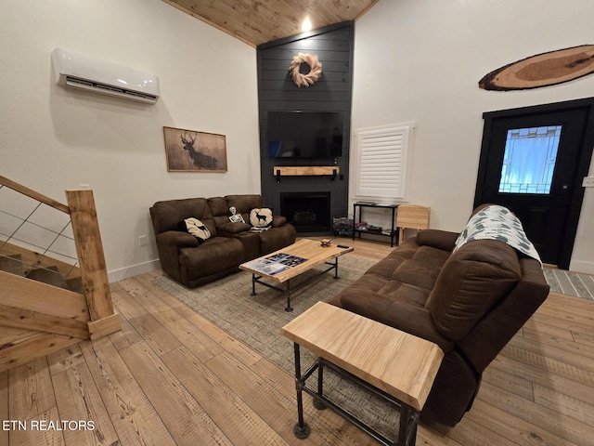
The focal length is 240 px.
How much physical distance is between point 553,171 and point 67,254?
569cm

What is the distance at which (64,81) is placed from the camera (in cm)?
229

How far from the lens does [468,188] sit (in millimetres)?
3479

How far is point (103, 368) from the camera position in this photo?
5.10 feet

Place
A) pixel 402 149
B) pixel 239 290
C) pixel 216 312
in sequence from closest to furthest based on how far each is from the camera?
1. pixel 216 312
2. pixel 239 290
3. pixel 402 149

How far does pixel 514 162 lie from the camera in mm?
3160

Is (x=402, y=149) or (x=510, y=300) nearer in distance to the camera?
(x=510, y=300)

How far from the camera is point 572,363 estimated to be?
155cm

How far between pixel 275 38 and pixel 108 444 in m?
5.17

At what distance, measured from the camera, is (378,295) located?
129cm

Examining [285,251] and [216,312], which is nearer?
[216,312]

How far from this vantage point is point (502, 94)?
3.10 metres

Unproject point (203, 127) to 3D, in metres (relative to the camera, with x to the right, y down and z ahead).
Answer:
(-1.39, -1.42, 3.56)

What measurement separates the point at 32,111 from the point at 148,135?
3.24 ft

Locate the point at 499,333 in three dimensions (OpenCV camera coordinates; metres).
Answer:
(0.77, 0.42, 0.91)

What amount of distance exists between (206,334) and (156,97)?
279 centimetres

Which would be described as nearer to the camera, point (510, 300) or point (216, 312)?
point (510, 300)

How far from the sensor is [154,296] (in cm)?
246

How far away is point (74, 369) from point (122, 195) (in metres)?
1.92

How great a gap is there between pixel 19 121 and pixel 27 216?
0.87m

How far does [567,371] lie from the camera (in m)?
1.50

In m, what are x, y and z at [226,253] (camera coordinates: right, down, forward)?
(-0.82, 0.35, 2.78)

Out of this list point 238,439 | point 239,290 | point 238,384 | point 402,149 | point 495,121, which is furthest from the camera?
point 402,149
